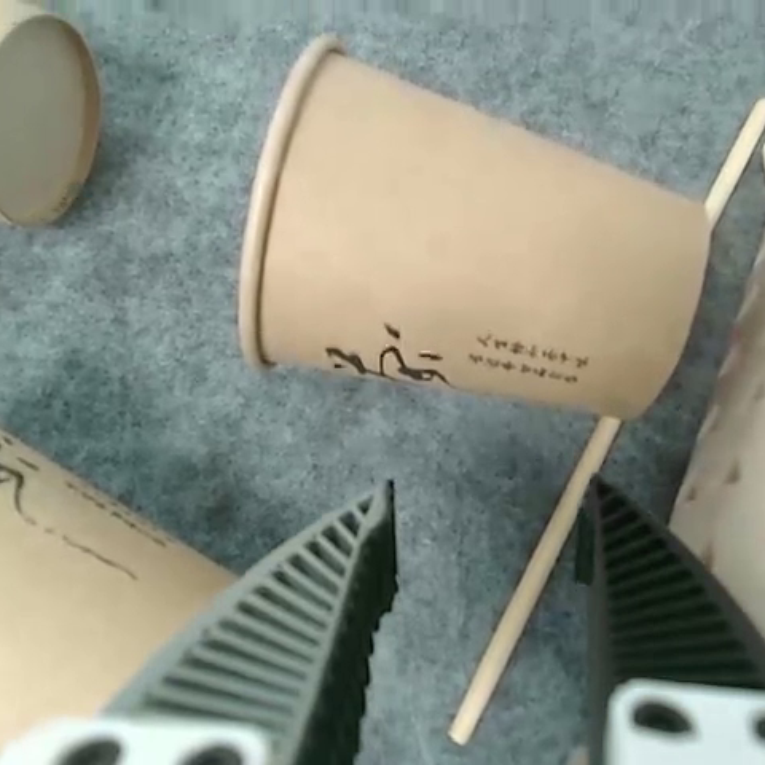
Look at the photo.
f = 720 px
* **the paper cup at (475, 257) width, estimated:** 5.6 cm
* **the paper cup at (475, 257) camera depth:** 13.6 cm
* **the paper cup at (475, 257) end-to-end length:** 8.6 cm
